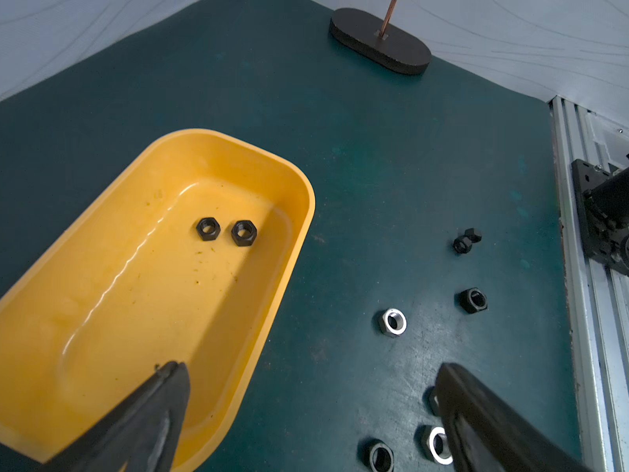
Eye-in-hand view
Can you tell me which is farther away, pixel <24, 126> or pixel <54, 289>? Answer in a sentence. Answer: That would be pixel <24, 126>.
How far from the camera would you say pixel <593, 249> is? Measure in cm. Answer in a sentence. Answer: The depth is 36.5 cm.
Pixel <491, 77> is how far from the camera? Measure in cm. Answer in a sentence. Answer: The depth is 57.9 cm.
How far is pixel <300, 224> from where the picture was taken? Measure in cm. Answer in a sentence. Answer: That's 25.2 cm.
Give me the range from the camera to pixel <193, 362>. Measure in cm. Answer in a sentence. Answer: I'd estimate 22.5 cm.
